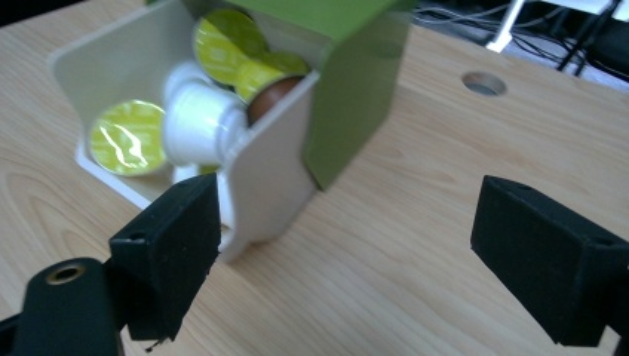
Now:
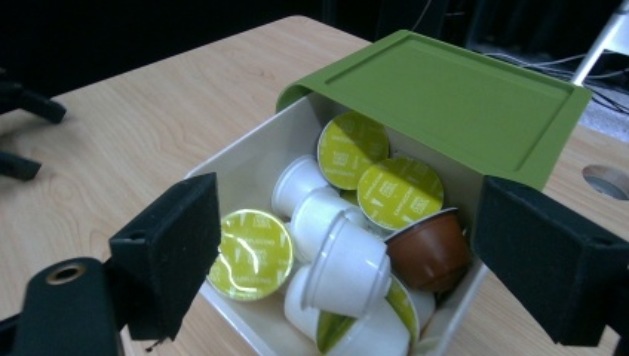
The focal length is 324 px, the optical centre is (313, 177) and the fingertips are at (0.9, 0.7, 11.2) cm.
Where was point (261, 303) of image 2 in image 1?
[151, 177]
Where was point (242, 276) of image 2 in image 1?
[128, 156]
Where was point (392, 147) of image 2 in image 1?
[268, 45]
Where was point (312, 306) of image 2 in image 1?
[185, 161]
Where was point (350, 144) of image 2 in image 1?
[226, 41]
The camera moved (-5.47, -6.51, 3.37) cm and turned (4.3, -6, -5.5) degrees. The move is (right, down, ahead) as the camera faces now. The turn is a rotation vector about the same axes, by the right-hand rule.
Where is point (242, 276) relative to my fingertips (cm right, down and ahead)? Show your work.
Match in image 1: (128, 156)
Lens distortion: small
With the camera's turn undone = (128, 156) rotated by (-4.3, 6, 5.5) degrees = (173, 166)
Disparity in y = 166 - 276 = -110 px
Pixels from centre = 166 - 177 = -11 px
Depth = (focal length × move down - pixels from centre × move ahead) / disparity = (324 × (-6.51) - (-11) × 3.37) / (-110) = (-2109.24 - (-37.07)) / (-110) = -2072.17 / (-110) = 18.8 cm
Right of the camera = (x - centre x) × depth / focal length = (242 - 313) × 18.8 / 324 = -4.1 cm
Down from the camera = (y - centre y) × depth / focal length = (276 - 177) × 18.8 / 324 = 5.7 cm
Offset = (right, down, depth) - fingertips = (-4.1, 5.7, 18.8) - (0.9, 0.7, 11.2) = (-5.0, 5.0, 7.6) cm
If I closed now, would that point be between the fingertips? no
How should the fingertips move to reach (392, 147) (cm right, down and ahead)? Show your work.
Match in image 1: (268, 45)
Lens distortion: small
With the camera's turn undone = (268, 45) rotated by (-4.3, 6, 5.5) degrees = (314, 71)
Disparity in x = 314 - 392 = -78 px
Pixels from centre = 314 - 313 = 1 px
Depth = (focal length × move right - pixels from centre × move ahead) / disparity = (324 × (-5.47) - 1 × 3.37) / (-78) = (-1772.28 - 3.37) / (-78) = -1775.65 / (-78) = 22.8 cm
Right of the camera = (x - centre x) × depth / focal length = (392 - 313) × 22.8 / 324 = 5.6 cm
Down from the camera = (y - centre y) × depth / focal length = (147 - 177) × 22.8 / 324 = -2.1 cm
Offset = (right, down, depth) - fingertips = (5.6, -2.1, 22.8) - (0.9, 0.7, 11.2) = (4.7, -2.8, 11.6) cm
If I closed now, would that point be between the fingertips? no
